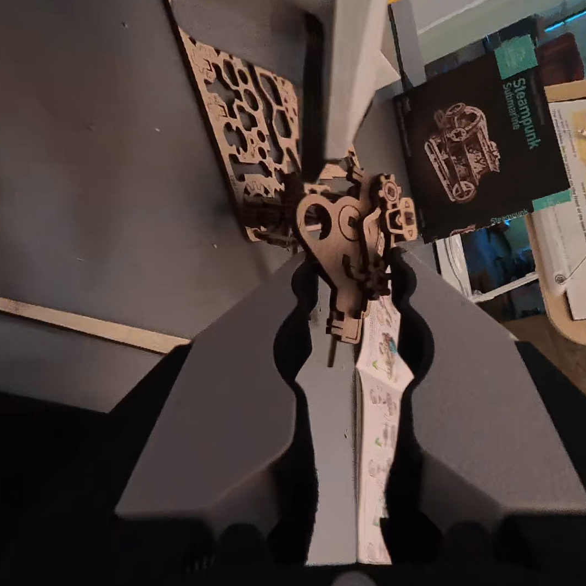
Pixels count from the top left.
**From this vantage point, how far off is pixel (550, 511), in cm?**
5.8 cm.

**What's the camera depth reading for pixel (551, 277), in cm?**
46.3 cm.

**Camera distance of pixel (125, 507), in cm?**
6.8 cm.

**Please report the distance between the lens and pixel (341, 485). Use cm.**
25.5 cm.

